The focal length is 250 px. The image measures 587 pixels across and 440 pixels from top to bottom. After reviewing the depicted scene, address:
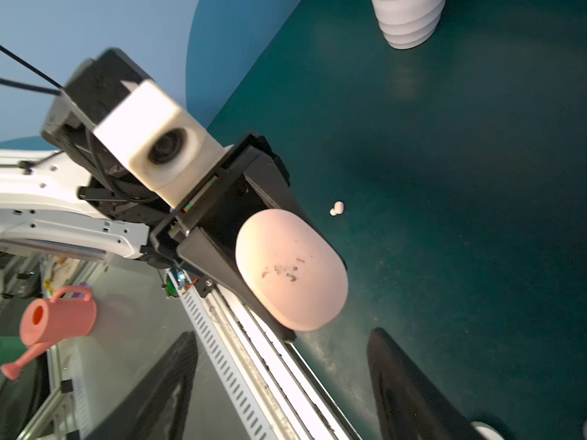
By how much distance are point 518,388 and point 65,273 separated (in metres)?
1.111

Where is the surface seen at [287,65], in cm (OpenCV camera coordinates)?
(-1.8, -38.6, 63.0)

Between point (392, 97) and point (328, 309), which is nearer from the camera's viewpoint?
point (328, 309)

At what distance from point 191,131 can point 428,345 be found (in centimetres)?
38.7

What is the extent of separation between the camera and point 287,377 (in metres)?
0.415

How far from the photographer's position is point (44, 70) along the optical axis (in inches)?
17.78

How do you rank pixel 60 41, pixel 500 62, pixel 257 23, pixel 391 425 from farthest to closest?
pixel 257 23, pixel 60 41, pixel 500 62, pixel 391 425

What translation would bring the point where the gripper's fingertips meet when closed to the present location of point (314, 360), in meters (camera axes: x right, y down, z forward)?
(0.040, 0.161, 0.310)

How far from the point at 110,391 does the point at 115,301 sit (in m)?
0.189

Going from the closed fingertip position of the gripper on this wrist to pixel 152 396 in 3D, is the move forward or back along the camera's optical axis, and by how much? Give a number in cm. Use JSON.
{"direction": "back", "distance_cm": 2.8}

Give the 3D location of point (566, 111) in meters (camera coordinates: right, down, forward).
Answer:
(0.376, -0.141, 0.359)

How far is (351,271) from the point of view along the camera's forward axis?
0.421 meters

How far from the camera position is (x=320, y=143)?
0.517 m

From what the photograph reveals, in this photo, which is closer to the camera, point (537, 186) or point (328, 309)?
point (328, 309)

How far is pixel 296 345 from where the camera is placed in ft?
1.397

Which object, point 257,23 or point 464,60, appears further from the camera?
point 257,23

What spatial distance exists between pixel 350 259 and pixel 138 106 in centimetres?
38.8

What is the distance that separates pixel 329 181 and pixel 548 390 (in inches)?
14.43

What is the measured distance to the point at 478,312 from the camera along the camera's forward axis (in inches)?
13.51

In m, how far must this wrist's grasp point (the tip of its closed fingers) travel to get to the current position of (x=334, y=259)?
0.045

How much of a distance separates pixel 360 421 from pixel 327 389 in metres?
0.053

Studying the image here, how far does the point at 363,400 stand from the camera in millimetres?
369

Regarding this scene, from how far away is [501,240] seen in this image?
35.2 centimetres

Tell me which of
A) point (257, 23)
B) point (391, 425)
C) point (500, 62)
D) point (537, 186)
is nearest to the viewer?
point (391, 425)

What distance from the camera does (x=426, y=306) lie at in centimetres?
36.7

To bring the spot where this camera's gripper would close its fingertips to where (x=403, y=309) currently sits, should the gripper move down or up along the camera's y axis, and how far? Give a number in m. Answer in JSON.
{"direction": "down", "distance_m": 0.075}

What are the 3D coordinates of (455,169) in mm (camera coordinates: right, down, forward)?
(249, -75, 398)
